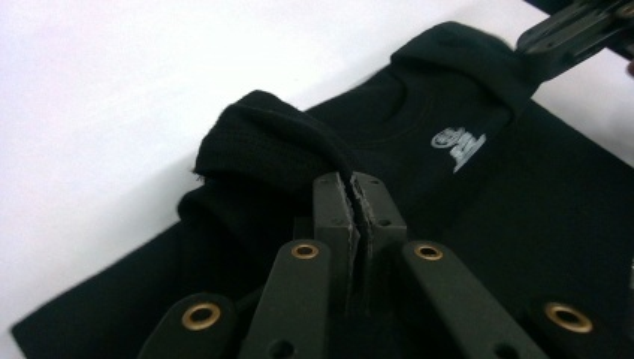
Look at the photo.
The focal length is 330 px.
**If I'm looking through this camera, how far away is the spot at (159, 295) (mm)?**
I'd say 122 mm.

**Along the viewing direction, how far away is the spot at (231, 80) (mm)?**
Roughly 224 mm.

**Tell me the distance from the viewpoint to the spot at (250, 175). (Unit: mm)**
Around 117 mm.

**Under 130 mm from the camera, the spot at (65, 68)? Return a boolean.**
false

**Is the spot at (561, 66) or the spot at (396, 228) the nearer one?**
Looks like the spot at (396, 228).

**Looking at this photo, what's the depth of the spot at (71, 184) (mm)?**
Roughly 159 mm from the viewpoint.

**How far off is the spot at (561, 66) from the spot at (65, 68) (mm)?**
Roughly 289 mm.

**Find the distance between the spot at (71, 184) and the spot at (250, 175). (Unit: mm)**
Around 106 mm.

